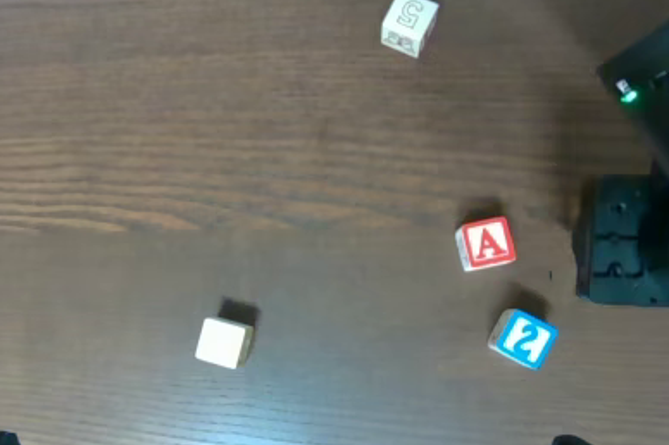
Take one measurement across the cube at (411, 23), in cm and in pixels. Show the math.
Actual size ≈ 3.3 cm
Endpoints: (388, 12), (429, 33)
Size in pixels = √((429 - 388)² + (33 - 12)²) = 46 px
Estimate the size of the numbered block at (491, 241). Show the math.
Actual size ≈ 3.5 cm
Endpoints: (457, 249), (511, 238)
Size in pixels = √((511 - 457)² + (249 - 238)²) = 55 px
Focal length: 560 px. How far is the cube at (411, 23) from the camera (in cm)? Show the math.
Distance from the camera = focal length · actual size / size in pixels = 560 · 3.3 / 46 = 40.2 cm
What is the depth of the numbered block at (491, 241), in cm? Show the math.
Distance from the camera = focal length · actual size / size in pixels = 560 · 3.5 / 55 = 35.6 cm
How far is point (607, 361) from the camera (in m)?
0.38
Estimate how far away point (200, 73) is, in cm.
44.9
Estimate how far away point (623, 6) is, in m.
0.40
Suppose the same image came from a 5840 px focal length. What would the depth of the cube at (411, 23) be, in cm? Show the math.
Distance from the camera = focal length · actual size / size in pixels = 5840 · 3.3 / 46 = 419.0 cm
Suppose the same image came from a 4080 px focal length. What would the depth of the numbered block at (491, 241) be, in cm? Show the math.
Distance from the camera = focal length · actual size / size in pixels = 4080 · 3.5 / 55 = 259.6 cm
